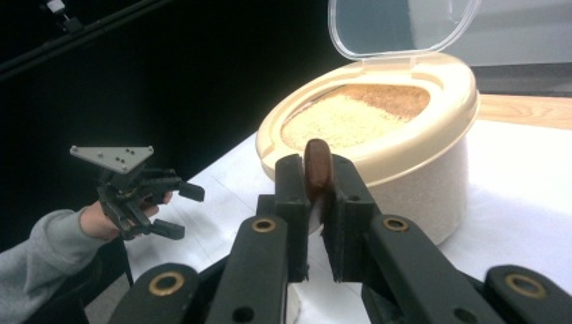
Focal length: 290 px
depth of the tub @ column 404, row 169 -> Estimated at 20.0 centimetres.
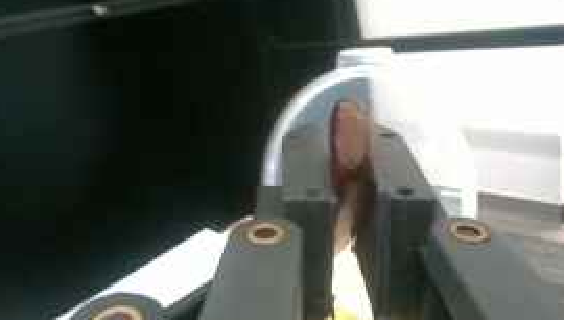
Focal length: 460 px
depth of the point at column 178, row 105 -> Estimated at 143.6 centimetres.
